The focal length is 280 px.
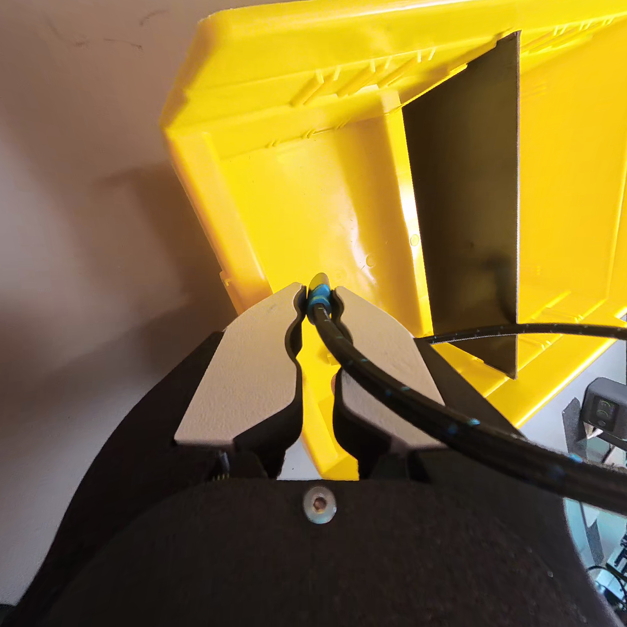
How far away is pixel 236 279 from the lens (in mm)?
128

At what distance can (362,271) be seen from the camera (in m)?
0.22

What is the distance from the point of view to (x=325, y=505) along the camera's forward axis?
0.172 feet

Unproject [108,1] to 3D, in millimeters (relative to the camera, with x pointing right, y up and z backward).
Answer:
(-89, 137, -123)

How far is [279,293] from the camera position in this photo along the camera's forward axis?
11.7cm

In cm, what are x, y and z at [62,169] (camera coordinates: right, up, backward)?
(-11.6, 6.7, -13.2)

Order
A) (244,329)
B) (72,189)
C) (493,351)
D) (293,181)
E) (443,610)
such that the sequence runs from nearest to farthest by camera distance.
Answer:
(443,610) < (244,329) < (72,189) < (293,181) < (493,351)

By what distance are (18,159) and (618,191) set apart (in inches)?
14.52

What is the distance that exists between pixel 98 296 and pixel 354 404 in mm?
150

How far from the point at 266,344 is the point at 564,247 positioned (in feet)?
0.98

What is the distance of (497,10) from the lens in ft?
0.31

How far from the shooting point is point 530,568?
0.04m

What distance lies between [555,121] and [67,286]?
0.35m

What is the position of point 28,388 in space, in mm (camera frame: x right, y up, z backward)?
(-146, -38, -151)

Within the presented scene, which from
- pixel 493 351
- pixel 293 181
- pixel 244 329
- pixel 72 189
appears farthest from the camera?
pixel 493 351

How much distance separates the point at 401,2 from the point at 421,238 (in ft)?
0.53

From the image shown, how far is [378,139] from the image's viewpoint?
0.19 m

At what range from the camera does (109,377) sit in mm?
165

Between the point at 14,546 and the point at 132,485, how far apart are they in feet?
0.65

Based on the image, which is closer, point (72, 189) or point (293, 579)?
point (293, 579)

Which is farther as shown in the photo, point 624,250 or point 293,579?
point 624,250

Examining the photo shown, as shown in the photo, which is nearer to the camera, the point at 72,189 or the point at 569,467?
the point at 569,467

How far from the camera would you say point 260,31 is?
65 mm
